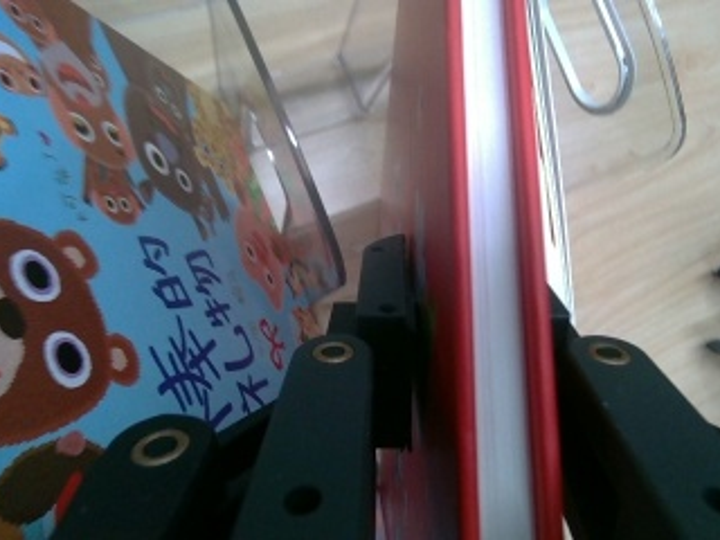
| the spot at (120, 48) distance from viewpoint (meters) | 0.184 |
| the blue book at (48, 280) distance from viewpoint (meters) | 0.106 |
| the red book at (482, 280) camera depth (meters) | 0.069 |
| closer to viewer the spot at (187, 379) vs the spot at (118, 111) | spot at (187, 379) |
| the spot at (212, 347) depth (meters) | 0.162 |
